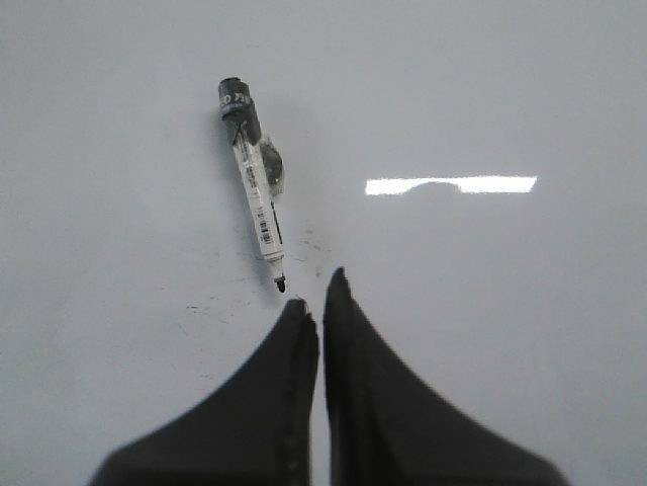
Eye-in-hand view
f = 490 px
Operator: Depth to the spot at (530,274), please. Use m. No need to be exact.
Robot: Approx. 0.33m
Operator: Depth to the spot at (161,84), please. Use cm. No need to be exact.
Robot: Approx. 34cm
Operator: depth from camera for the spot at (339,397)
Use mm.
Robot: Approx. 97mm
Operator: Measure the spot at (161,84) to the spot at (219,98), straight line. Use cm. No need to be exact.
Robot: Approx. 5cm
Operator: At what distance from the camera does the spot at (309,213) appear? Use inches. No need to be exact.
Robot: Approx. 13in
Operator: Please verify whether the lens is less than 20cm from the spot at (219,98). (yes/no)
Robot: No
